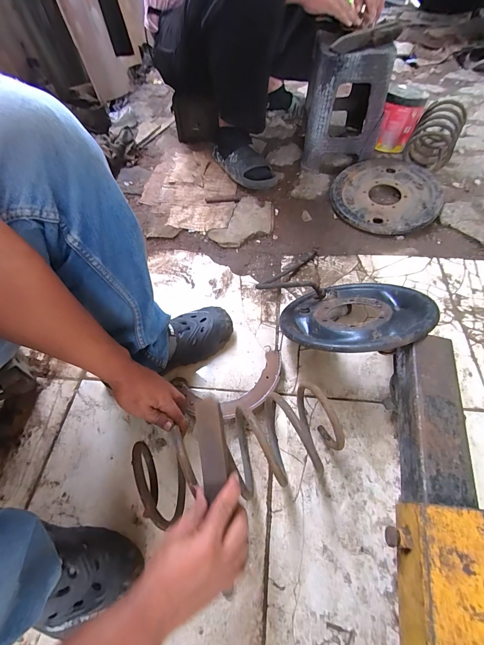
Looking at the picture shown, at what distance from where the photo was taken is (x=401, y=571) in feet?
1.098

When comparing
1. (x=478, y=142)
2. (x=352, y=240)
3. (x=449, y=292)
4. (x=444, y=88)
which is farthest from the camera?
(x=444, y=88)

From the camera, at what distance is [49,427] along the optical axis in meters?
0.563

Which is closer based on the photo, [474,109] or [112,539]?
[112,539]

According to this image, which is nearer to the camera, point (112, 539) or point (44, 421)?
point (112, 539)

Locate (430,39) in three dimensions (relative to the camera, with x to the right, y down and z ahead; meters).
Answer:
(1.077, -1.622, 1.676)

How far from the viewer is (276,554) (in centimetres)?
43.9

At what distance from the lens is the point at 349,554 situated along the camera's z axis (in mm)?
433

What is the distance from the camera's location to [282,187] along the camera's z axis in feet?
3.137

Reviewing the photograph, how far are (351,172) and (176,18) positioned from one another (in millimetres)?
607

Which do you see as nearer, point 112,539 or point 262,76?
point 112,539

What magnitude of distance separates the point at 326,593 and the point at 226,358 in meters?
0.404

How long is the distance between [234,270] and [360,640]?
0.707m

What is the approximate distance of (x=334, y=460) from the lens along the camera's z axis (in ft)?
1.658

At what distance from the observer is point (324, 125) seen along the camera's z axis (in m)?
0.875

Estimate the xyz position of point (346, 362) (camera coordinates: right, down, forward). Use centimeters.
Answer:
(21.5, 8.2, 60.1)

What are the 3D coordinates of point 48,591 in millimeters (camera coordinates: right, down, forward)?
(-212, 295, 321)

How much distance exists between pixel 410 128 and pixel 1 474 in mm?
1355

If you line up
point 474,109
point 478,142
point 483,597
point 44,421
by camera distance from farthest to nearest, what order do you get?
point 474,109 > point 478,142 > point 44,421 > point 483,597

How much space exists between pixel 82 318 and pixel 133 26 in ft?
5.920

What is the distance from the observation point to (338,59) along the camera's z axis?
0.740 meters

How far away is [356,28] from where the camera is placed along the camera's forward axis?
770 mm

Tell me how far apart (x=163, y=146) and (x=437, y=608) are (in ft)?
4.410
